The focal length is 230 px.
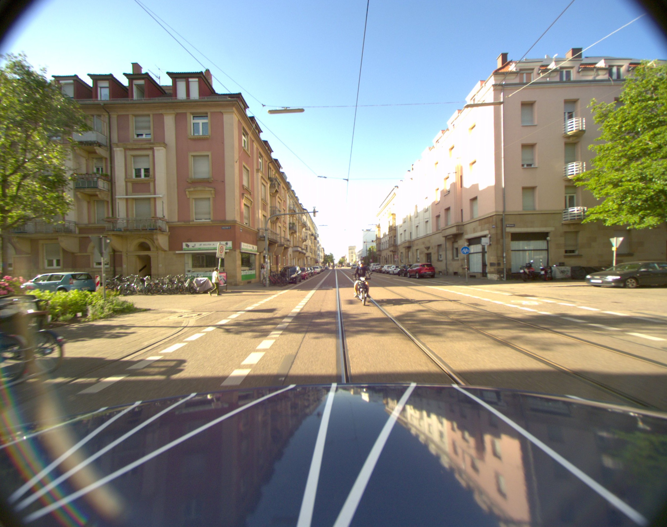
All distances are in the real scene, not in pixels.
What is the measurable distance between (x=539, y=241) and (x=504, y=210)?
3787mm

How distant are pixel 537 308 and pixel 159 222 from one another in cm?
2299

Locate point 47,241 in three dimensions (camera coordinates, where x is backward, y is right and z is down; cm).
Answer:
(-1792, -2195, -191)

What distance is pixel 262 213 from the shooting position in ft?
78.1

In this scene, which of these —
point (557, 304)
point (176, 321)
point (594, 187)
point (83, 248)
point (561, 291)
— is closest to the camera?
point (176, 321)

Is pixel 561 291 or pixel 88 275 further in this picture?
pixel 88 275

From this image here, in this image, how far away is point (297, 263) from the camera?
4497 centimetres

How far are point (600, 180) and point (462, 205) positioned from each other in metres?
9.27

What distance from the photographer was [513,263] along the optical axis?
18166 mm

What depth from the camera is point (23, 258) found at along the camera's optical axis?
18175mm

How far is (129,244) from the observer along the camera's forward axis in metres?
17.9

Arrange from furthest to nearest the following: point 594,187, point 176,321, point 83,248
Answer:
point 83,248, point 594,187, point 176,321

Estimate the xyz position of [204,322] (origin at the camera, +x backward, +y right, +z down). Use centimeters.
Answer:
(-738, -409, 177)

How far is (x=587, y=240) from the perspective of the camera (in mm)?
17820

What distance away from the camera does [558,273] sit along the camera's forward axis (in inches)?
691

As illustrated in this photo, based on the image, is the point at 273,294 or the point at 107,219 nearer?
the point at 273,294

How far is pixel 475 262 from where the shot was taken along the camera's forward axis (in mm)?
21086

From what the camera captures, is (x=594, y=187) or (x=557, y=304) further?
(x=594, y=187)

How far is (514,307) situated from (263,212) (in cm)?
2234

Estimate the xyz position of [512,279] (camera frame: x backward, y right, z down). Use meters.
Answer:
(-17.88, 13.54, 1.03)

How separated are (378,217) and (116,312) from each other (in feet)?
210

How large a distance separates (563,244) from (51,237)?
38.7m

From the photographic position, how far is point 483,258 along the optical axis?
65.2 feet
